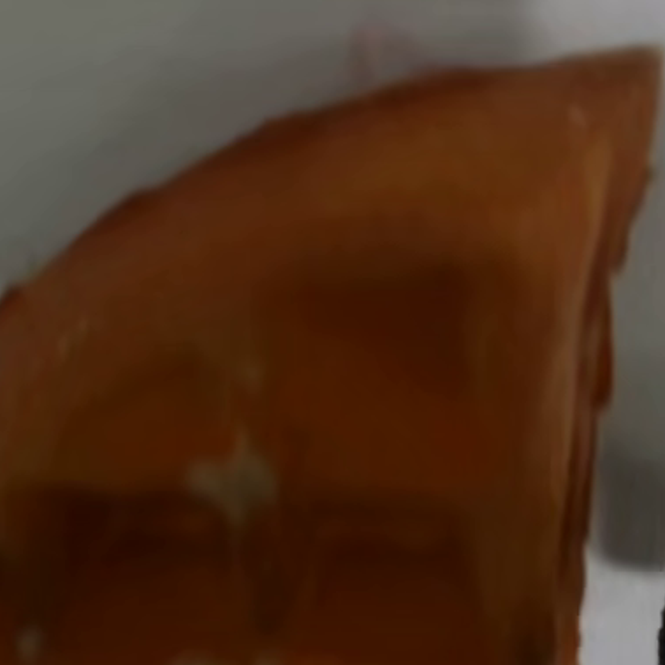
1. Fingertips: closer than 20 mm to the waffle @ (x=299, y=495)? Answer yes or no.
No
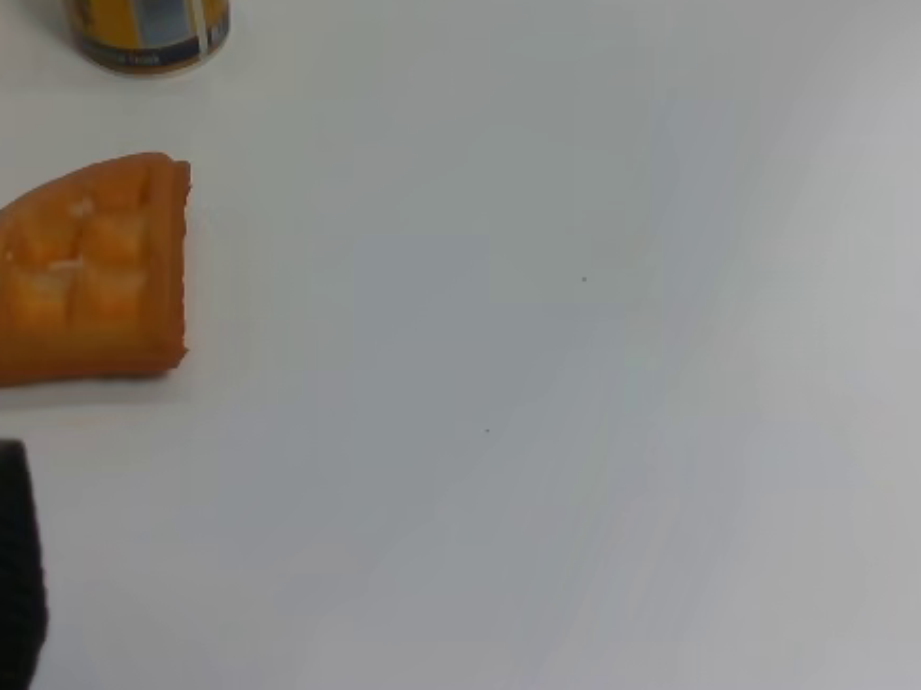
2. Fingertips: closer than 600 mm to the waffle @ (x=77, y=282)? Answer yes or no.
Yes
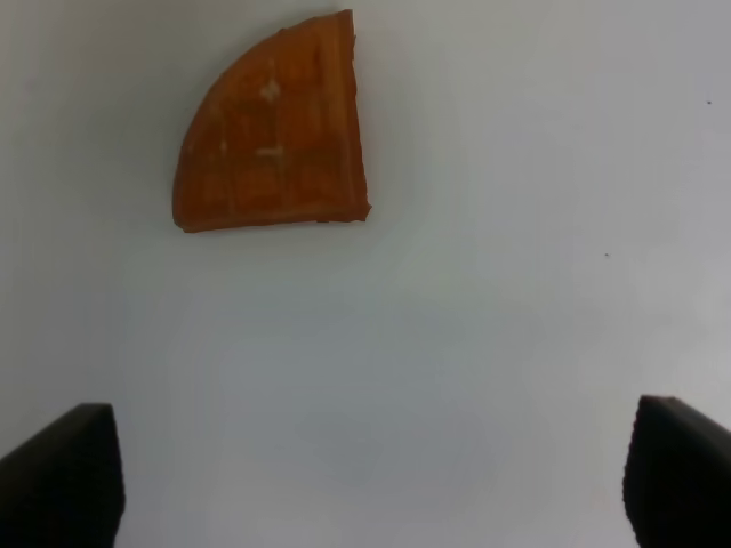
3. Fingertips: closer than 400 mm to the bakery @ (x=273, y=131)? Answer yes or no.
Yes
